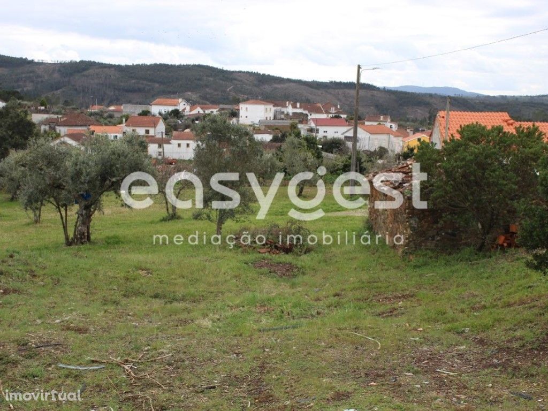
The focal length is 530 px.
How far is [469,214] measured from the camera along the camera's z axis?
40.7 feet

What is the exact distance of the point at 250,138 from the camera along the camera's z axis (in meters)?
17.2

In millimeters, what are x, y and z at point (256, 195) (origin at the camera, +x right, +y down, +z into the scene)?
(-624, -363, 18469)

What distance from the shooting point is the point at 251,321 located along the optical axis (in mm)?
9328

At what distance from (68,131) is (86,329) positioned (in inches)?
2460

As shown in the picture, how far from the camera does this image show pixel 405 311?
963 cm

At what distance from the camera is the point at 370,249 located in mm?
15008

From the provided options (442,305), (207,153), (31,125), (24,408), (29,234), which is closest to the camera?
(24,408)

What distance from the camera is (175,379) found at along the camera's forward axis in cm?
673

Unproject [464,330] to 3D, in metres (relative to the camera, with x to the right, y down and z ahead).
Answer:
(2.94, 1.93, 8.21)

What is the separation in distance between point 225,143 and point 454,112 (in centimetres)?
1254

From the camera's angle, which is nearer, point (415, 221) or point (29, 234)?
point (415, 221)

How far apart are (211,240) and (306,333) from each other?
9.40 meters

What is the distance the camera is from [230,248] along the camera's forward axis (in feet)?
52.4

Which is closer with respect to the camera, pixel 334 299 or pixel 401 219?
pixel 334 299

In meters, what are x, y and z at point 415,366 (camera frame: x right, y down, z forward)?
(1.85, 2.10, 6.93)

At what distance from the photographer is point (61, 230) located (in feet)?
72.5

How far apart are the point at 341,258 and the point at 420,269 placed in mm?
2582

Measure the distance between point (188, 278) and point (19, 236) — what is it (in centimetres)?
1096

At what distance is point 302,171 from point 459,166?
71.7 feet

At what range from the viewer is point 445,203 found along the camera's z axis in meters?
12.6

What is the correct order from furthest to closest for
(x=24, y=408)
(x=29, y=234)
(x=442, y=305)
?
(x=29, y=234) > (x=442, y=305) > (x=24, y=408)

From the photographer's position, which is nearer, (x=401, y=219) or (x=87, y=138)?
(x=401, y=219)
